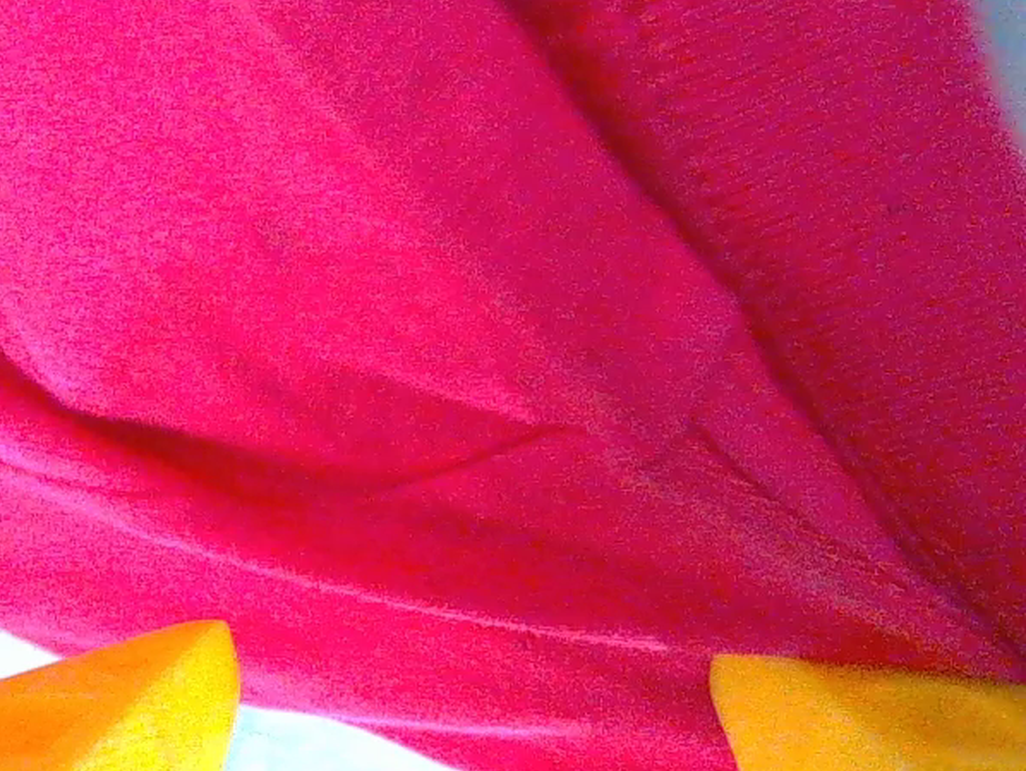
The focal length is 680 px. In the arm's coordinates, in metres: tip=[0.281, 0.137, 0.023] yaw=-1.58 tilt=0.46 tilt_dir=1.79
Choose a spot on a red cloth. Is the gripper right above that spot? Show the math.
Red cloth: pixel (524, 349)
Where the gripper would land: (501, 614)
Error right in the picture ≈ -0.001 m
Error up in the picture ≈ 0.040 m
Picture right, in the arm's axes = (cos(yaw), sin(yaw)) = (cos(-1.58), sin(-1.58)) = (-0.009, -1.000)
Picture up, in the arm's axes = (-sin(yaw), cos(yaw)) = (1.000, -0.009)
Move = error right * picture right + error up * picture up = -0.001 * (-0.009, -1.000) + 0.040 * (1.000, -0.009) = (0.040, 0.001) m
Target = tip + move = (0.281, 0.137) + (0.040, 0.001) = (0.321, 0.138) m
Distance to move = sqrt(0.040^2 + 0.001^2) = 0.040 m
Lined up (within 0.02 m)? 0.040 >= 0.02, so no
